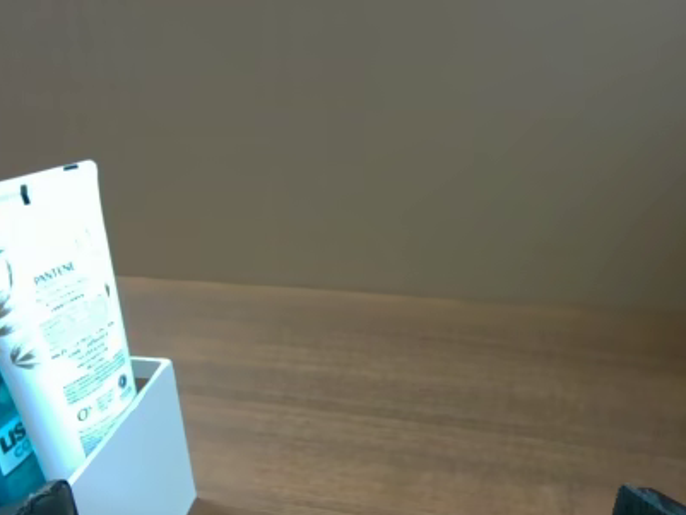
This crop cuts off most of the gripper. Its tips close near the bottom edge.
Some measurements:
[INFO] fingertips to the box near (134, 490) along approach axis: 0.137m
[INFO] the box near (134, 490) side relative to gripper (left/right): Left
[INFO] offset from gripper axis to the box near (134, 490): Left: 0.112m; down: 0.124m
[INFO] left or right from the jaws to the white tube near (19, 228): Left
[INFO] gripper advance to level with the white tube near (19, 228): 0.141m
